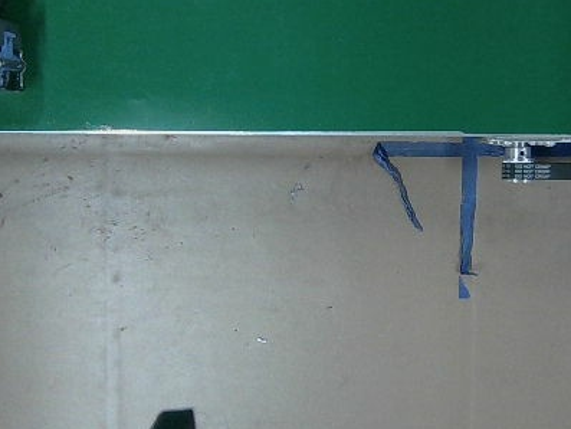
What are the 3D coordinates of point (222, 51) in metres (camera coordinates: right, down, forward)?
(-0.037, -0.095, 0.388)

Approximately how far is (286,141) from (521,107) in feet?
0.538

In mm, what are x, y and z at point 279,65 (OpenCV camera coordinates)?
(-3, -86, 384)

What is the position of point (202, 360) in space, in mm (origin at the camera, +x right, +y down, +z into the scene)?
(-58, 103, 485)

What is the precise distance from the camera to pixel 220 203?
47.2 centimetres

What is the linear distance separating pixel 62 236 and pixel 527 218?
326 mm

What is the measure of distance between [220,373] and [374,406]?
0.363 feet

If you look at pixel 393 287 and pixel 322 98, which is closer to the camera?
pixel 322 98

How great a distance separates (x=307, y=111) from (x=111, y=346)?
0.233 meters

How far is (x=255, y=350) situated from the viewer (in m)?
0.478

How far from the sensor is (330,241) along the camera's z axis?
1.517ft

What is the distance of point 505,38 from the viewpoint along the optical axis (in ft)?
1.190

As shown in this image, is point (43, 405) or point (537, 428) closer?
point (537, 428)

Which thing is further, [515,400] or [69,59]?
[515,400]

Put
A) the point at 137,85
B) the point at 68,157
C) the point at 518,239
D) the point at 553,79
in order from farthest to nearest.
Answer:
the point at 68,157
the point at 518,239
the point at 137,85
the point at 553,79

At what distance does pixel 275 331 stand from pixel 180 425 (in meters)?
0.336

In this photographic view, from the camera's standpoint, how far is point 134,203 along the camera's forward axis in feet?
1.579

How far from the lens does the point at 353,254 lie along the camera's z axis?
18.13 inches

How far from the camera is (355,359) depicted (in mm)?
467

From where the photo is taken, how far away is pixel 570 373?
44.5cm

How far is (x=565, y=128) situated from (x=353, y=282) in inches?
7.02

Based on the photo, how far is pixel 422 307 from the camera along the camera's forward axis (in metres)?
0.456

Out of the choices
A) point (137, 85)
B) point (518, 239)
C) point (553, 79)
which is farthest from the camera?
point (518, 239)
